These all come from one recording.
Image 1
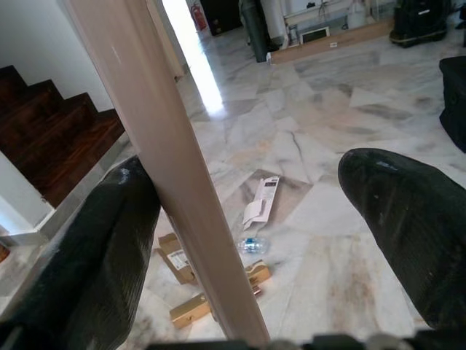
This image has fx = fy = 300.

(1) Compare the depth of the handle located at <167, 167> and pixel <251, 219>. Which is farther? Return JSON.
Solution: {"estimate": "pixel <251, 219>"}
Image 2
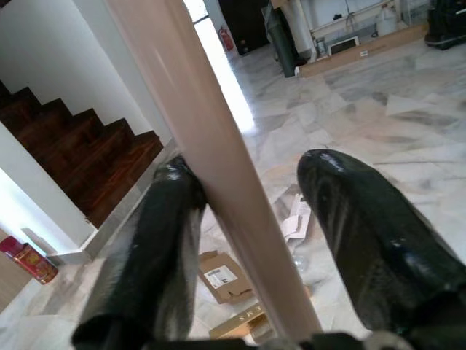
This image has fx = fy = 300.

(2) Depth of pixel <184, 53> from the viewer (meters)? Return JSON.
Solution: {"estimate_m": 0.079}
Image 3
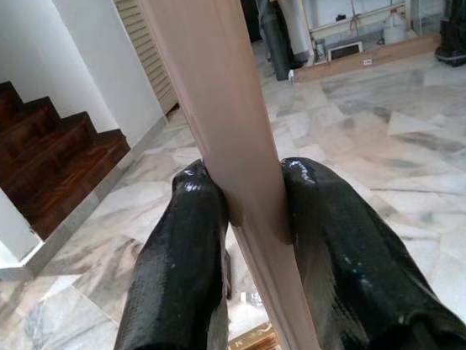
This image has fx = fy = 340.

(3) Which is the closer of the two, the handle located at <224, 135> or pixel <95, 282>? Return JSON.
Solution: {"estimate": "handle located at <224, 135>"}
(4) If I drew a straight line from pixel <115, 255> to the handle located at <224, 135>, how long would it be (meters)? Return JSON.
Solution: {"estimate_m": 1.473}
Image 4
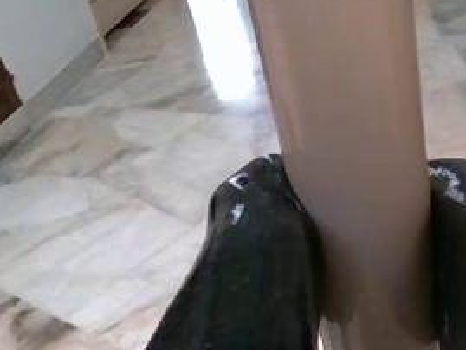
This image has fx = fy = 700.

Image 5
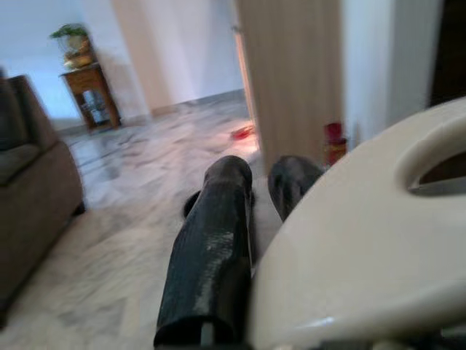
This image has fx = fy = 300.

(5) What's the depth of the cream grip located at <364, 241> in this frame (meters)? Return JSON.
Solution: {"estimate_m": 0.066}
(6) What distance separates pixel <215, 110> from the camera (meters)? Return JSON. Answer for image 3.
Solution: {"estimate_m": 0.073}
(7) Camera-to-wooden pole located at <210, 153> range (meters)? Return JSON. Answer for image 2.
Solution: {"estimate_m": 0.087}
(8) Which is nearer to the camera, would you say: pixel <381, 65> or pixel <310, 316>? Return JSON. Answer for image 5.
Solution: {"estimate": "pixel <310, 316>"}
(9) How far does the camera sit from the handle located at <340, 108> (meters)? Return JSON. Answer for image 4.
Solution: {"estimate_m": 0.078}
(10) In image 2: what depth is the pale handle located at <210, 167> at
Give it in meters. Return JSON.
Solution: {"estimate_m": 0.089}
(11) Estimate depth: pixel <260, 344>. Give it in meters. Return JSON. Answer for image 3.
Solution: {"estimate_m": 0.854}
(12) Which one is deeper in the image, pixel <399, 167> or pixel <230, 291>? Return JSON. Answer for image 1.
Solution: {"estimate": "pixel <230, 291>"}
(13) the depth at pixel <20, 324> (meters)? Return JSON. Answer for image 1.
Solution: {"estimate_m": 0.059}
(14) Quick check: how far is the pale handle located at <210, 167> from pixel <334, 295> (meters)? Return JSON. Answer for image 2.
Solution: {"estimate_m": 0.921}
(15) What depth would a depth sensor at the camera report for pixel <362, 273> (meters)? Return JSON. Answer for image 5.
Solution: {"estimate_m": 0.062}
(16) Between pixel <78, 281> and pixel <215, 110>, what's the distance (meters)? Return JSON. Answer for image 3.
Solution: {"estimate_m": 1.499}
